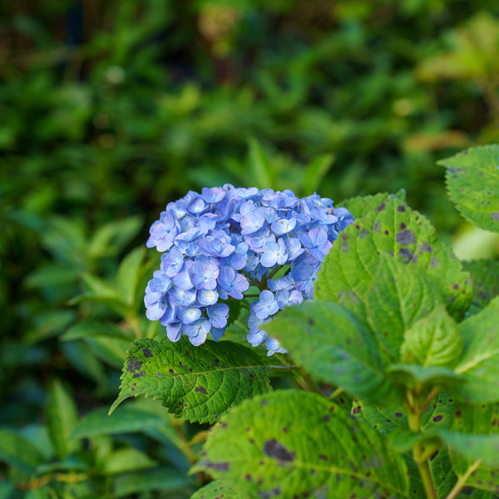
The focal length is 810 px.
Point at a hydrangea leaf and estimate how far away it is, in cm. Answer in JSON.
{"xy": [302, 450], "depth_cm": 48.3}
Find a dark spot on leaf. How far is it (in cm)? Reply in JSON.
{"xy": [278, 451], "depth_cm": 47.9}
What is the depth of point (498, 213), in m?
0.629
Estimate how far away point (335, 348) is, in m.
0.488
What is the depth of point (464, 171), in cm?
66.2
